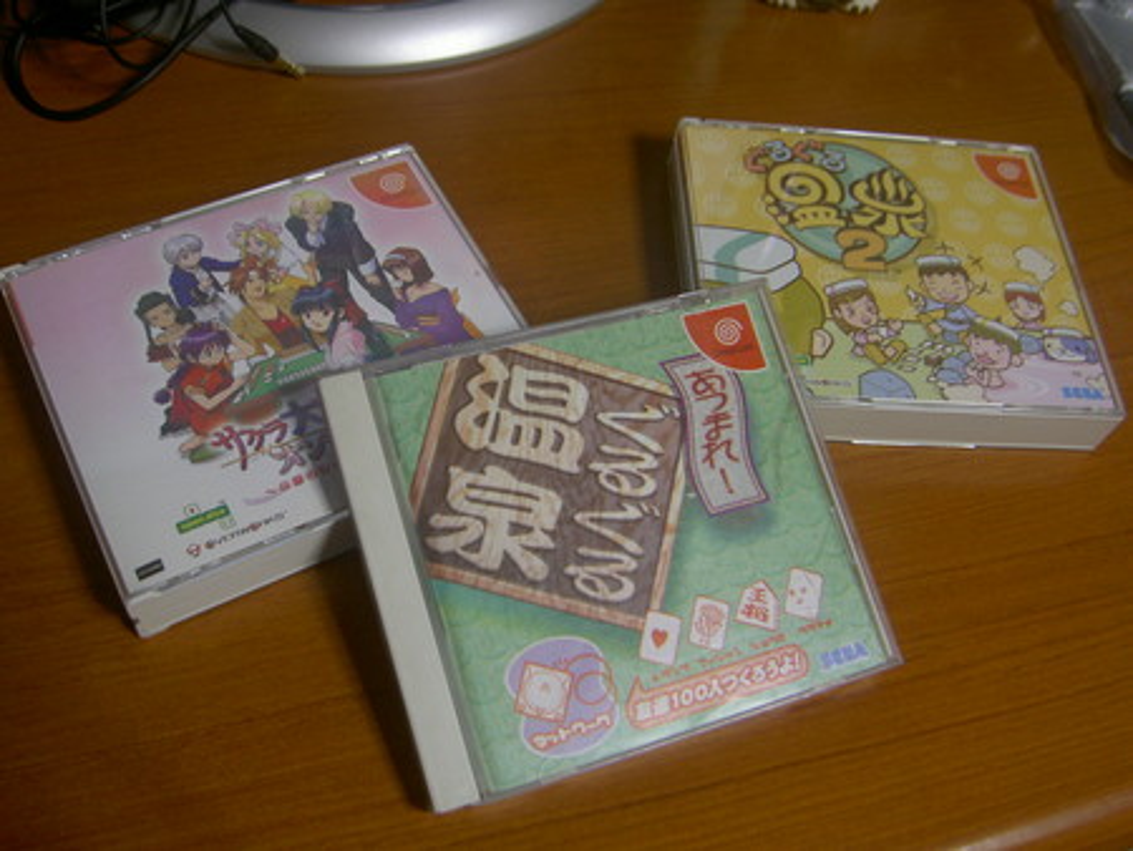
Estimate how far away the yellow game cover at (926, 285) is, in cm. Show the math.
Opposite edges: (685, 282), (1082, 282)
Physical span ≈ 14.5 cm
Span in the image = 1082 − 685 = 397 px
Focal length ≈ 1110 px
Depth = focal length × physical span / span in the image = 1110 × 14.5 / 397 = 40.5 cm
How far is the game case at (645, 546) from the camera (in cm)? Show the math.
Opposite edges: (373, 596), (832, 471)
Physical span ≈ 14.1 cm
Span in the image = √((832 − 373)² + (596 − 471)²) = 476 px
Depth = focal length × physical span / span in the image = 1110 × 14.1 / 476 = 32.9 cm
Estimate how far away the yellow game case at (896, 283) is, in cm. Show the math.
Opposite edges: (683, 271), (1090, 303)
Physical span ≈ 14.9 cm
Span in the image = √((1090 − 683)² + (303 − 271)²) = 408 px
Depth = focal length × physical span / span in the image = 1110 × 14.9 / 408 = 40.5 cm
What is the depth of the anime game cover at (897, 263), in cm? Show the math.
Opposite edges: (686, 283), (1083, 283)
Physical span ≈ 14.5 cm
Span in the image = 1083 − 686 = 397 px
Depth = focal length × physical span / span in the image = 1110 × 14.5 / 397 = 40.5 cm
